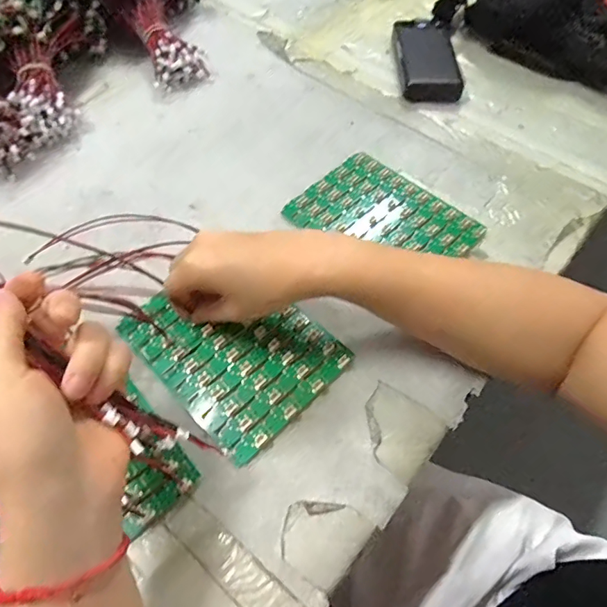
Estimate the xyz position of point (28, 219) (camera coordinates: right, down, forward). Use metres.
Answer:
(-0.272, -0.083, 0.459)

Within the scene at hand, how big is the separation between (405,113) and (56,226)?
0.405 m

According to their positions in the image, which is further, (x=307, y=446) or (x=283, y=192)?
(x=283, y=192)

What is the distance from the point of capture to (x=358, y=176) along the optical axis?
490 mm

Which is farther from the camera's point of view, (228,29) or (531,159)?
(228,29)

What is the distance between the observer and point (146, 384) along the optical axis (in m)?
0.372

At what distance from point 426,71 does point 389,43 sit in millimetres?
108

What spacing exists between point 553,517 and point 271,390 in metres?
0.386

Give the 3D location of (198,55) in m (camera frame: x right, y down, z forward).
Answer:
(-0.129, -0.306, 0.574)

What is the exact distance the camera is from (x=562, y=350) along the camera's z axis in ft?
1.041

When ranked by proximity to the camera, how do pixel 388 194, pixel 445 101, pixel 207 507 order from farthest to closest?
pixel 445 101 > pixel 388 194 > pixel 207 507

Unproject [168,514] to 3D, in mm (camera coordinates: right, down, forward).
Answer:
(-94, 146, 321)

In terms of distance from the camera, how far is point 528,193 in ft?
1.591

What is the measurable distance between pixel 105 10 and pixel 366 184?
0.412 meters

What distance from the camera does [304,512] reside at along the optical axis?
32.2 centimetres

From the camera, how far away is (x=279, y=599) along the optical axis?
11.69 inches

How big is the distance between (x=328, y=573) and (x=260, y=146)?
42.7cm

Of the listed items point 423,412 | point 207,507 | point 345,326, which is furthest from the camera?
point 345,326

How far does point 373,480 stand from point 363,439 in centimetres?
2.9

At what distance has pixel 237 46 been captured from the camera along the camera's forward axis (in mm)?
627

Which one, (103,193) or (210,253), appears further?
(103,193)

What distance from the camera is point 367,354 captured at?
387 mm

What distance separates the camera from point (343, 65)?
0.605 metres
